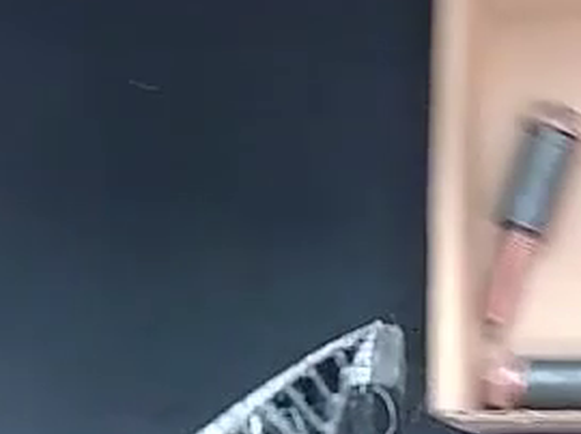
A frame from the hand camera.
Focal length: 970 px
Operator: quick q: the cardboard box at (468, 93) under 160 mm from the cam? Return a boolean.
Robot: False
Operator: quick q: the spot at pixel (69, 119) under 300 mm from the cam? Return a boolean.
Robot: False
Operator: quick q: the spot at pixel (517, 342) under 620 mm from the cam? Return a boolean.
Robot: True
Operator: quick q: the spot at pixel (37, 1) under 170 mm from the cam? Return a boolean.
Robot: False
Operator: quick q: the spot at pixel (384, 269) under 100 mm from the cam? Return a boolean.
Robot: False
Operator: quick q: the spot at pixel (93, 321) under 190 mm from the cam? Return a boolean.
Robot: False
